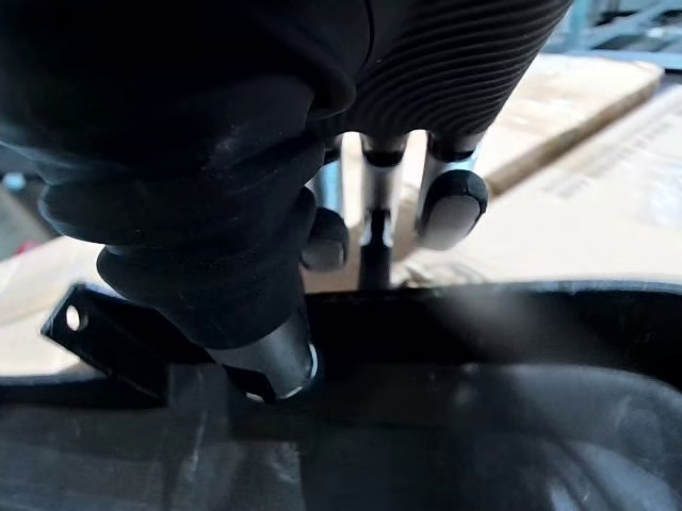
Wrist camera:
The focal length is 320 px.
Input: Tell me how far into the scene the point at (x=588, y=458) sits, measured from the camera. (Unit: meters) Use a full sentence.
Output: From where the picture was taken, the point at (x=588, y=458) is about 0.082 m away.
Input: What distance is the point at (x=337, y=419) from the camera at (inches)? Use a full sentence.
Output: The estimated depth of the point at (x=337, y=419) from the camera is 3.9 in.
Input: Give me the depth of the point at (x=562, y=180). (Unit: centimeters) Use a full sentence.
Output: The estimated depth of the point at (x=562, y=180) from the camera is 17.3 cm.
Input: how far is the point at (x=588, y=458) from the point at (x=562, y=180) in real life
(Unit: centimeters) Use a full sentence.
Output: The Euclidean distance from the point at (x=562, y=180) to the point at (x=588, y=458) measures 14.5 cm.
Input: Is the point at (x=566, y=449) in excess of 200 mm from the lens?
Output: No
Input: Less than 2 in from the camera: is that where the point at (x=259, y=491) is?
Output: No
